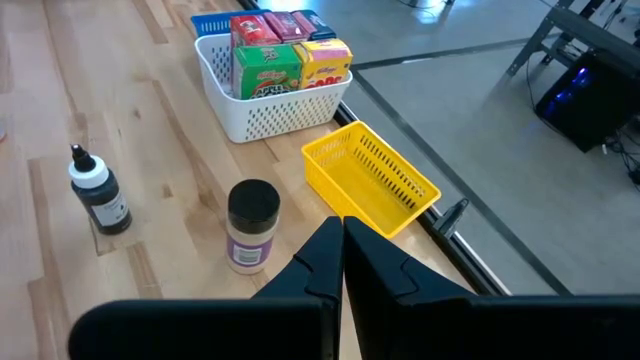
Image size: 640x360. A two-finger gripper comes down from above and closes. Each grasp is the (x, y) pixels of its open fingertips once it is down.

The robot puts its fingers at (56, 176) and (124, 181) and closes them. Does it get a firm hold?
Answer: Yes

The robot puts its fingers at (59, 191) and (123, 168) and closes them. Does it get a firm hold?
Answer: Yes

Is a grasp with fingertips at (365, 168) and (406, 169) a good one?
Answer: Yes

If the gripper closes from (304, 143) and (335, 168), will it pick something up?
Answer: Yes

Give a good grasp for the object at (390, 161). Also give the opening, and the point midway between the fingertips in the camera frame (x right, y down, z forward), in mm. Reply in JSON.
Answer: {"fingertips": [[395, 211], [421, 240]], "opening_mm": 46, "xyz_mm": [109, 56, 395]}

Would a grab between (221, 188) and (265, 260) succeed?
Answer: Yes

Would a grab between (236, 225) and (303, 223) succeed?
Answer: No

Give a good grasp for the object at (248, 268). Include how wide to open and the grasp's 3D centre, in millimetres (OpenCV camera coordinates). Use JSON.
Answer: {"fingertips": [[216, 215], [287, 221]], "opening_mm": 65, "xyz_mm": [-60, 36, 302]}

